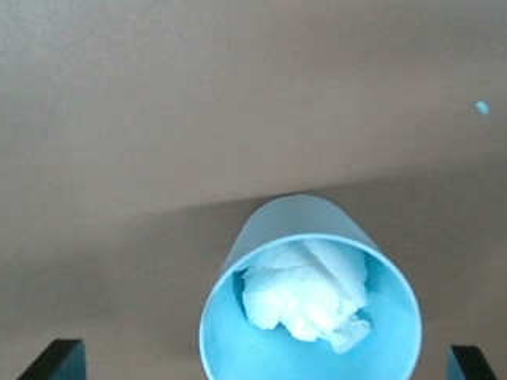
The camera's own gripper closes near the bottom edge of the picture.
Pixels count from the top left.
remaining stroke from the jaw tips to the cup at <311, 338>: 9.4cm.
the cup at <311, 338> lateral position vs fingertips: Right by 1.2cm.
